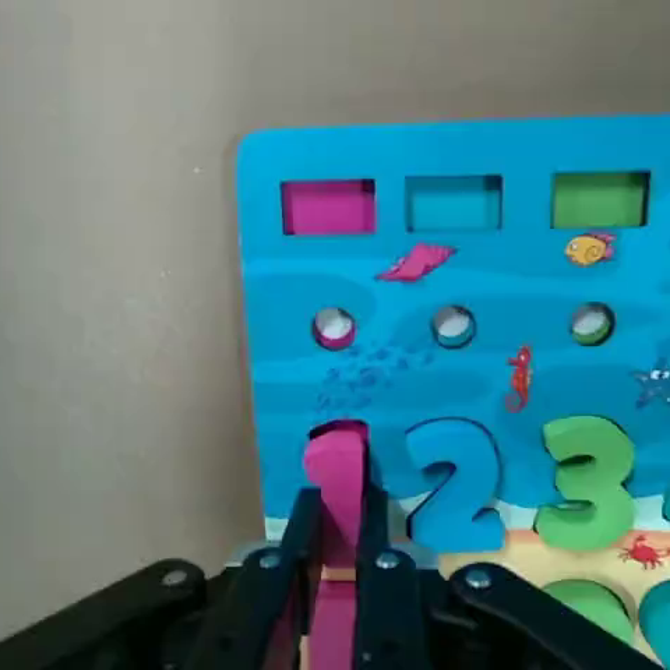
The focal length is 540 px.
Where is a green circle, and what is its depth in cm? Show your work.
Location: (592, 605)
Endpoints: (561, 581), (633, 627)
Apparent size = √((633 - 561)² + (627 - 581)²) = 85 px
True size ≈ 2.6 cm
Distance from the camera = focal length × true size / apparent size = 540 × 2.6 / 85 = 16.5 cm
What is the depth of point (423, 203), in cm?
14.0
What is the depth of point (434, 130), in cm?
13.4
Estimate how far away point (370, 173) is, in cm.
13.7
